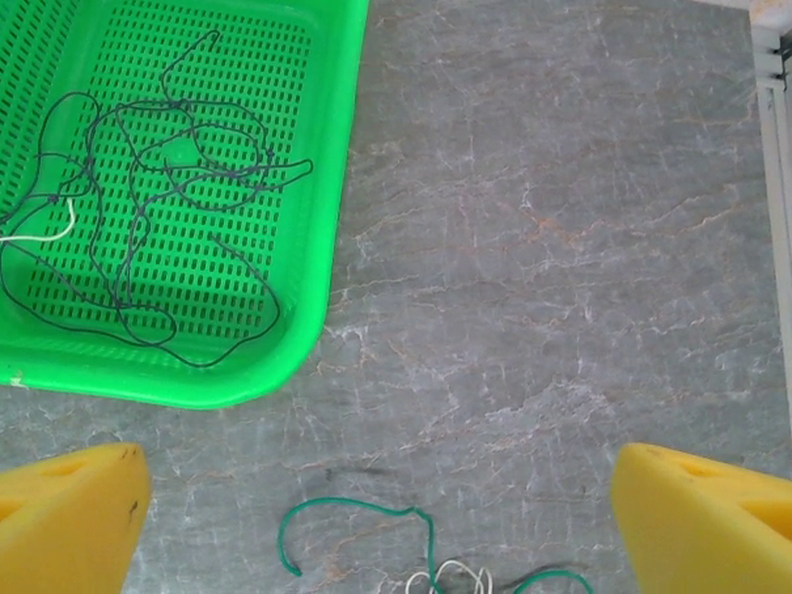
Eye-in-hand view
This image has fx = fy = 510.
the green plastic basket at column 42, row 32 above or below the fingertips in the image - above
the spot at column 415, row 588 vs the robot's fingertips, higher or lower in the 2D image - lower
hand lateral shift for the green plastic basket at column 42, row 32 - left 0.249 m
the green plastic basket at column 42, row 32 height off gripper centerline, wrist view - up 0.071 m
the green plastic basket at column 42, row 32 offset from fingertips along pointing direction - 0.348 m
